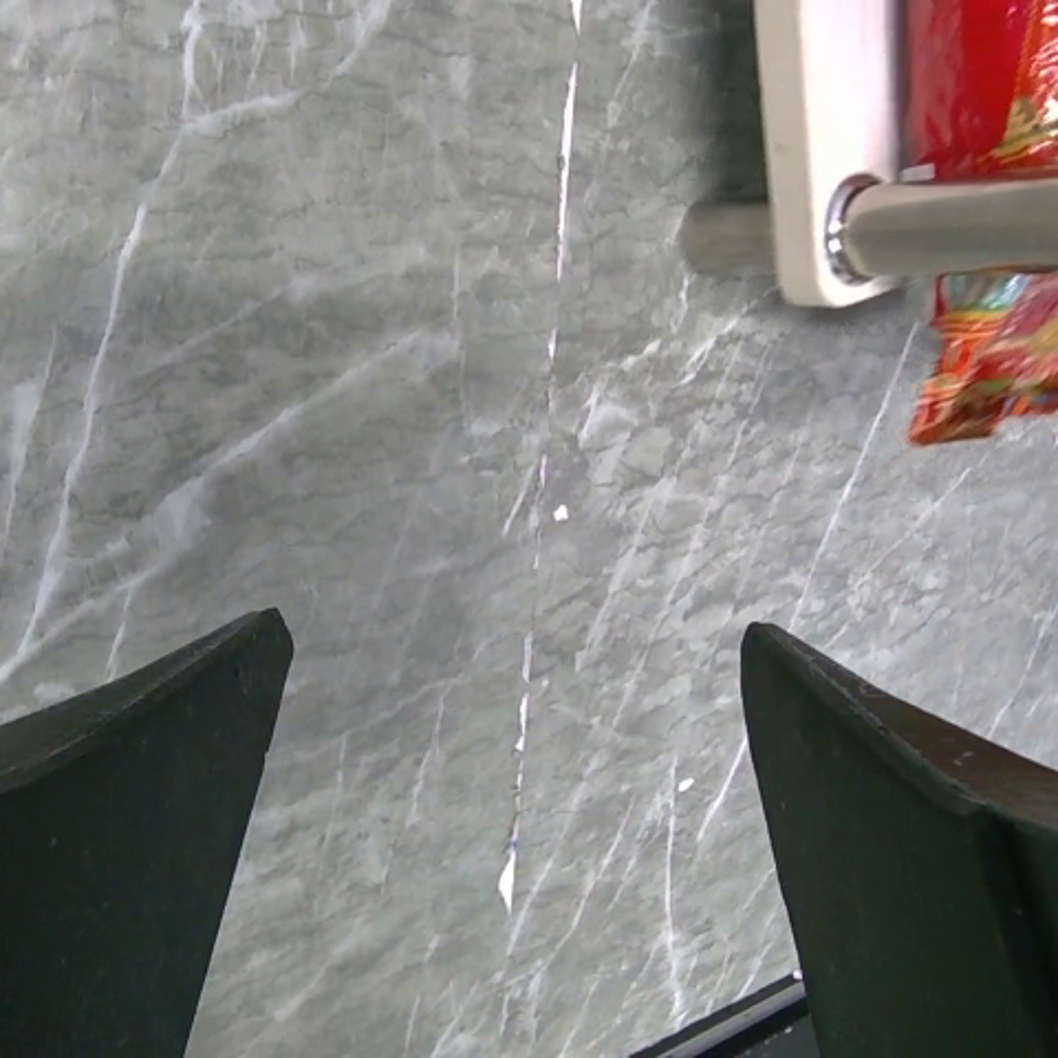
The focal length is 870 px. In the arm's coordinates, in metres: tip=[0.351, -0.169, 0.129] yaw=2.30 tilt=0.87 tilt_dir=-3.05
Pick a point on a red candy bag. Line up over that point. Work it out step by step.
Red candy bag: at (1019, 82)
Where the gripper would land: (288, 520)
Gap right in the picture ~ 0.163 m
Gap up in the picture ~ 0.118 m
Picture right, in the arm's axes = (cos(yaw), sin(yaw)) = (cos(2.30), sin(2.30)) = (-0.666, 0.746)
Picture up, in the arm's axes = (-sin(yaw), cos(yaw)) = (-0.746, -0.666)
Move = gap right * picture right + gap up * picture up = 0.163 * (-0.666, 0.746) + 0.118 * (-0.746, -0.666) = (-0.197, 0.043) m
Target = tip + move = (0.351, -0.169) + (-0.197, 0.043) = (0.154, -0.126) m
Length of the move = sqrt((-0.197)**2 + 0.043**2) = 0.202 m
Lined up before moving (within 0.02 m)? 0.202 >= 0.02, so no
